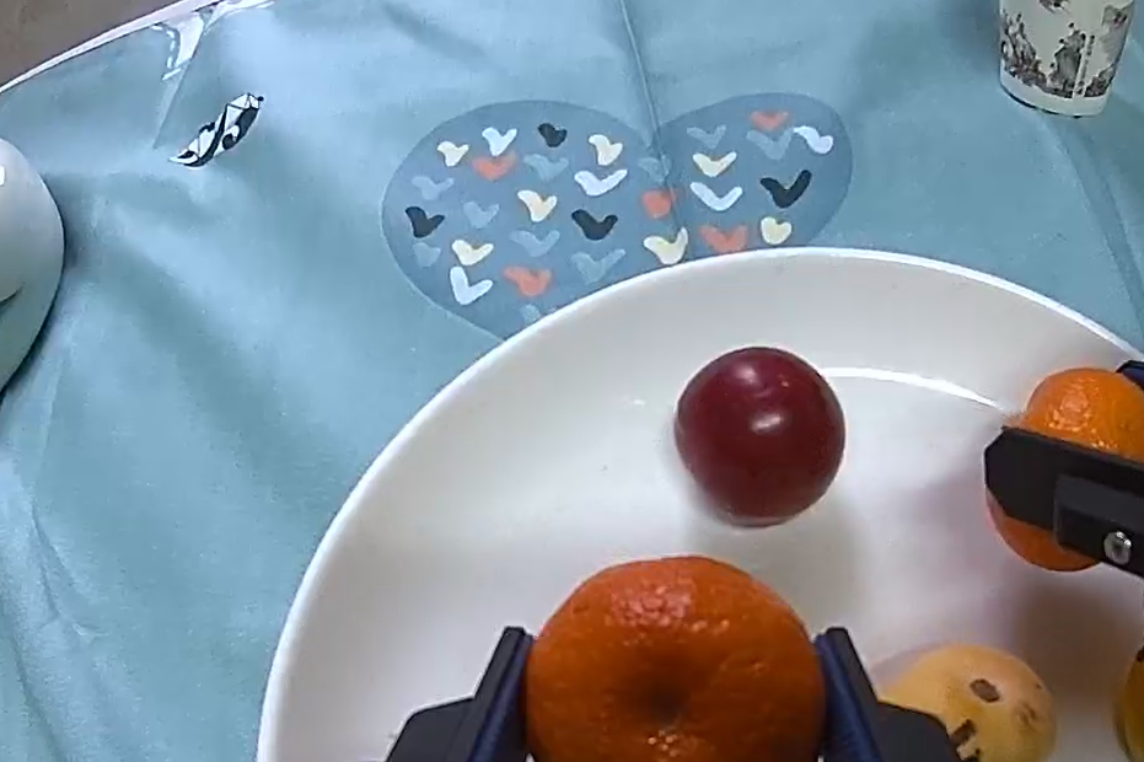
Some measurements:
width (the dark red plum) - 3.7 cm
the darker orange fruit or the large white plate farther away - the large white plate
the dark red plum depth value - 15.9 cm
